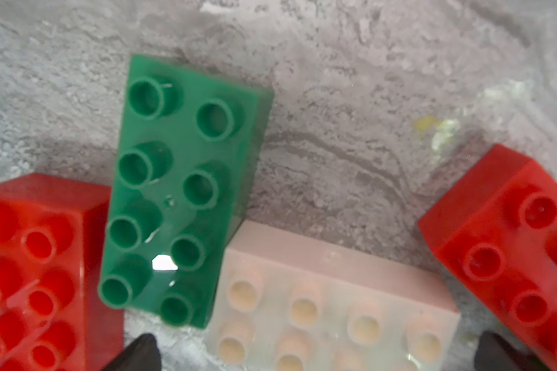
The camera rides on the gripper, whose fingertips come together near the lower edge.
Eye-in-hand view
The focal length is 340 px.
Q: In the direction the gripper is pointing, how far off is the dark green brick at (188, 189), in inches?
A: about 0.3 in
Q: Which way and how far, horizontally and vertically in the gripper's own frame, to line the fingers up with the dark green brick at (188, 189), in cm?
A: 3.1 cm to the left; 4.6 cm up
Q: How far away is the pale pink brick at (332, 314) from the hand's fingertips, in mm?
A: about 15 mm
